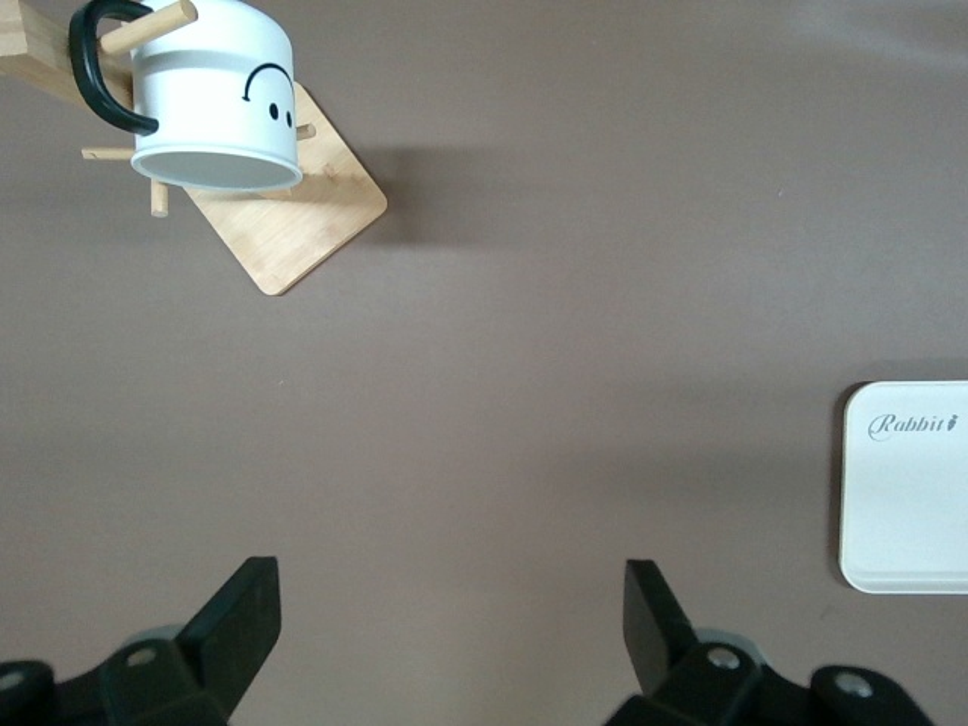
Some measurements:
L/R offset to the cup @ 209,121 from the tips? left 141 millimetres
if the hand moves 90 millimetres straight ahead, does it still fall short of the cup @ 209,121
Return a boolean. true
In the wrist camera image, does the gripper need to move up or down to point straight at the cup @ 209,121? up
